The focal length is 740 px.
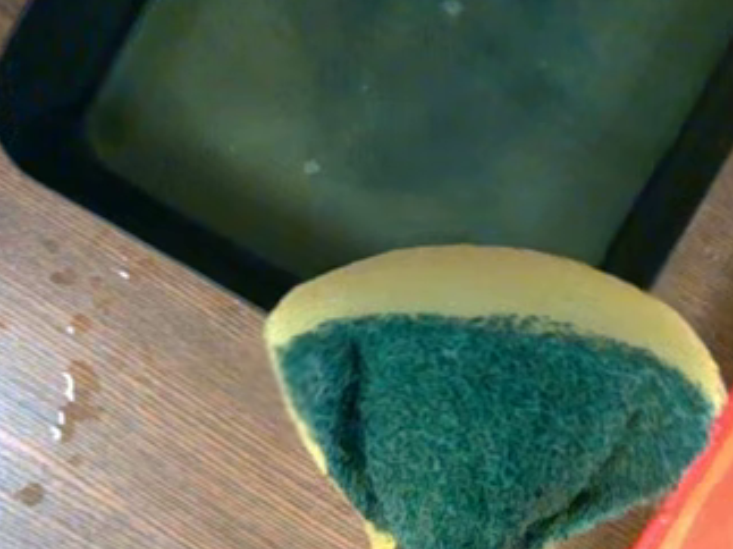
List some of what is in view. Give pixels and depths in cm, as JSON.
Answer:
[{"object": "sponge", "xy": [495, 436], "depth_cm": 7.4}]

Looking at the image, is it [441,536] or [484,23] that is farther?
[484,23]

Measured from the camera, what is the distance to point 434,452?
75 millimetres

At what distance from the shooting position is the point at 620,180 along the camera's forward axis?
0.243 meters

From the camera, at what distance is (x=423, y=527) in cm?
7.4

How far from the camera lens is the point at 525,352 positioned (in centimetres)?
7.4

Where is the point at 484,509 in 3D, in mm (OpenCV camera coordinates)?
(12, 24, 73)

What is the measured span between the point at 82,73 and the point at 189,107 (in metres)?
0.033

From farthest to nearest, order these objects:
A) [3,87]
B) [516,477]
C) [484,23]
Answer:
[484,23], [3,87], [516,477]

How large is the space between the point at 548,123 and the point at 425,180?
0.045 m

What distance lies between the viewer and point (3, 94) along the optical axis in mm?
219

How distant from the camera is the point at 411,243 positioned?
9.82 inches

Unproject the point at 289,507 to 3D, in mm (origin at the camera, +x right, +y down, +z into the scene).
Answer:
(-26, 80, 254)

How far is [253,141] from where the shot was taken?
25.4cm

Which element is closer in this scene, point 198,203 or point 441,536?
point 441,536

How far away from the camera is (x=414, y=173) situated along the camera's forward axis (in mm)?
249

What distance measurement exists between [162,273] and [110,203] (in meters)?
0.028

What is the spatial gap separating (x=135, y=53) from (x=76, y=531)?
0.162m
